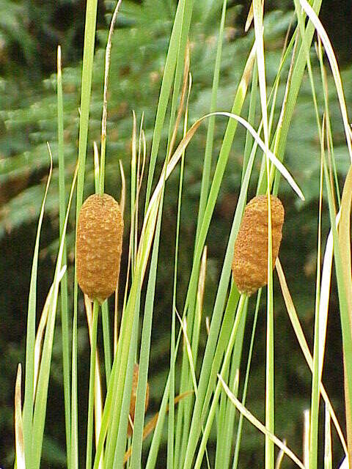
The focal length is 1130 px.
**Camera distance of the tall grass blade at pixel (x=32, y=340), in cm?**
About 57.4 centimeters.

